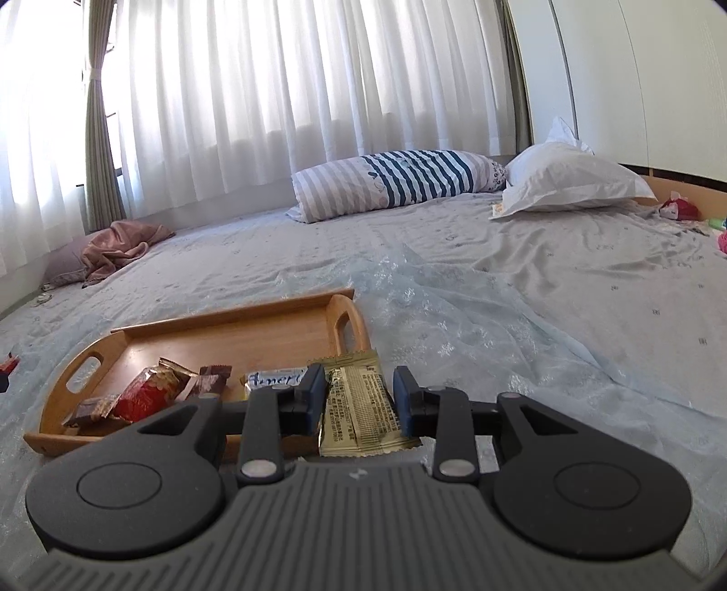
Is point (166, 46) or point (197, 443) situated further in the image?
point (166, 46)

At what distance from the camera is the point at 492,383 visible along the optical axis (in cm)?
25.8

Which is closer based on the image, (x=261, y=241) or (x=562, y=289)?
(x=562, y=289)

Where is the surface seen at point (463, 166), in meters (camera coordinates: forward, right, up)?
(1.300, 0.428, 0.512)

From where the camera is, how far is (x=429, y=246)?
0.69 m

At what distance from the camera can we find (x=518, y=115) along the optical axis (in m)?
1.56

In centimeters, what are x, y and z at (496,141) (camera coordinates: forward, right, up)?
(162.2, 74.2, 81.0)

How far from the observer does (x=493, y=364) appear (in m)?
0.28

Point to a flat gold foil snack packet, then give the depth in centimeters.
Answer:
(359, 404), 12.9 centimeters

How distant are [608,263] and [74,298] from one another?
1.31 metres

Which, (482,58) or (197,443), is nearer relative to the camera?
(197,443)

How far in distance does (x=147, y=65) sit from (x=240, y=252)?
1415mm

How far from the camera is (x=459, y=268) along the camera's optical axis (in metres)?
0.44

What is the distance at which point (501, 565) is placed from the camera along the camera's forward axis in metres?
0.03

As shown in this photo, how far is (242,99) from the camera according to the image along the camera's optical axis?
143.8 cm

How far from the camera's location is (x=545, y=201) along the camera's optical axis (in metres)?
0.80

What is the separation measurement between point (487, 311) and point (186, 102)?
1.75 metres

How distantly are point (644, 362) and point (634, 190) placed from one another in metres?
0.75
